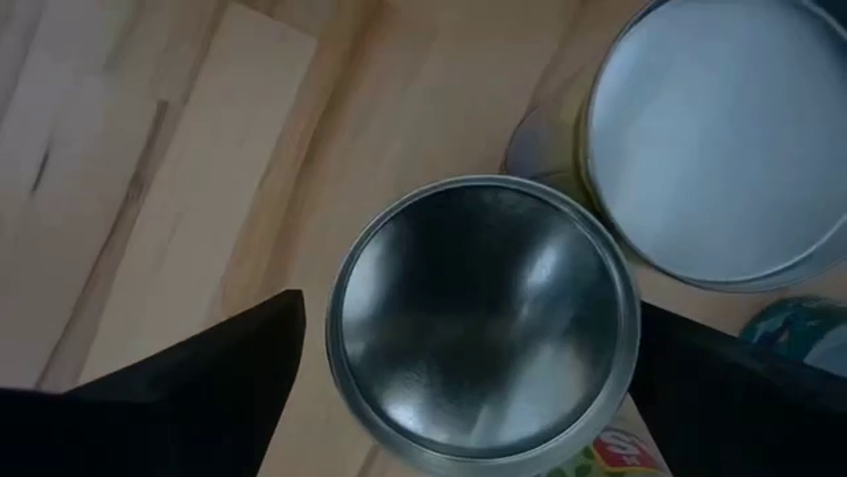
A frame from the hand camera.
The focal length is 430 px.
Q1. Give the distance from the end effector fingertips to the silvery-topped can at <483, 325>. [meters] Roughly is fine. Return JSON.
A1. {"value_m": 0.02}

